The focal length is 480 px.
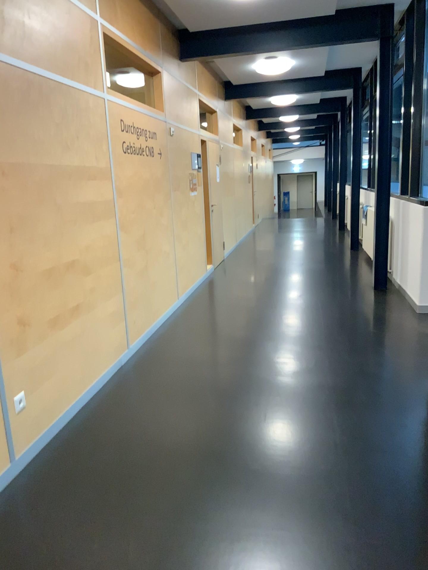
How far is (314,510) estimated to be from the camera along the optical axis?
206 cm

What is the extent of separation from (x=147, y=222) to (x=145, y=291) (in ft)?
2.10

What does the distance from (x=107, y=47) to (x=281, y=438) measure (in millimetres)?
3157

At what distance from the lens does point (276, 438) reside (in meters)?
2.63

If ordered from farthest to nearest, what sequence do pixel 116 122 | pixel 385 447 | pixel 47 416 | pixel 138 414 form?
pixel 116 122 > pixel 138 414 > pixel 47 416 > pixel 385 447

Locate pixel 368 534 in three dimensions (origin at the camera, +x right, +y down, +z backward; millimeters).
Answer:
(620, 1026, -1904)

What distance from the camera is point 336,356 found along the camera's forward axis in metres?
3.79

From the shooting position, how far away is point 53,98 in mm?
2803

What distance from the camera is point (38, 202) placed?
103 inches

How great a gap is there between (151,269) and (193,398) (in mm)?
1705

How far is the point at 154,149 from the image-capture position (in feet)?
15.3

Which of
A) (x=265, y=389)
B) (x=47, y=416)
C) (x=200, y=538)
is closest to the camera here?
(x=200, y=538)

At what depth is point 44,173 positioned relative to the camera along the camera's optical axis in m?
2.69

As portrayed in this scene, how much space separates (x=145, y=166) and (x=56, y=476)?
284 centimetres

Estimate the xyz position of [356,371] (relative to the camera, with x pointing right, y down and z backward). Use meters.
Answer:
(1.05, 0.68, -3.47)

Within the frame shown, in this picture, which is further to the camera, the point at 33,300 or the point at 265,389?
the point at 265,389

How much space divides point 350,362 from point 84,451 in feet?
6.77

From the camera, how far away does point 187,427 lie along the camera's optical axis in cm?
281

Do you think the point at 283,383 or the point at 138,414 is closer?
the point at 138,414

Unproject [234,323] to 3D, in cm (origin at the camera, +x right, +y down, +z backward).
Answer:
(21, 45, -485)

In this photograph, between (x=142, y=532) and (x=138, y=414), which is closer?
(x=142, y=532)

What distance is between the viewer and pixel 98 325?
338cm

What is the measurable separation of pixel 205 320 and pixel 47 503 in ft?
9.61
